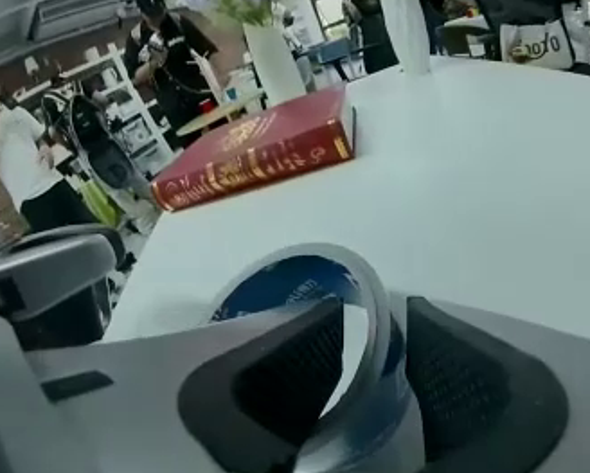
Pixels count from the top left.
Work out which of point 499,256 and point 455,214 is closer to the camera. Tell me briefly. Pretty sure it's point 499,256.
Which one is deeper in the image, point 472,137 or point 168,187? Tell me briefly. Point 168,187 is further.
Work out how far point 499,256 is from point 168,187. (in mm) Tell me briefly. That's roughly 363 mm.
Tell me if point 263,204 is nearer to the camera than 160 mm. True or false? false
